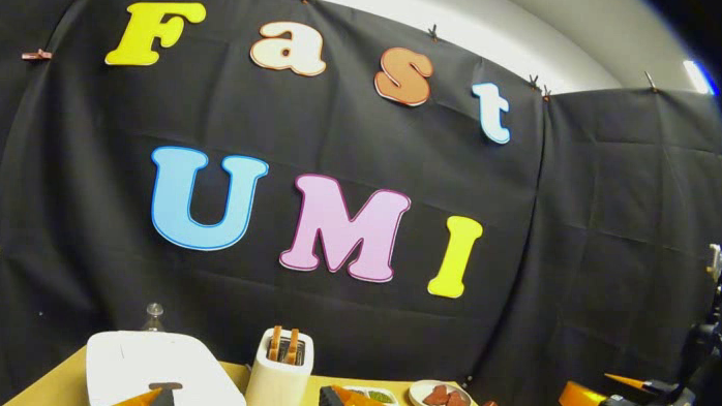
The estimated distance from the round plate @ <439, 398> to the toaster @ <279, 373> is 19 inches.
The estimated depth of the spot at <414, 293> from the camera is 38 inches.
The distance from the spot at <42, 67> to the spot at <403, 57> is 46 inches.
